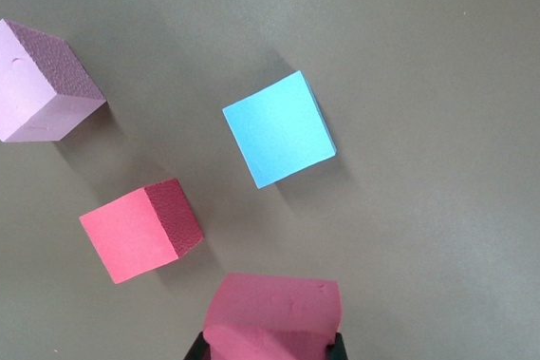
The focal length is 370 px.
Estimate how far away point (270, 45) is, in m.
0.292
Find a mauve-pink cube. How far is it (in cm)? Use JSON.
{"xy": [140, 232], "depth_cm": 27.8}
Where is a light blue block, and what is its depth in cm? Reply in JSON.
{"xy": [277, 124], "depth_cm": 24.7}
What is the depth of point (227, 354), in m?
0.143
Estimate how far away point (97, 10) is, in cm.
30.1
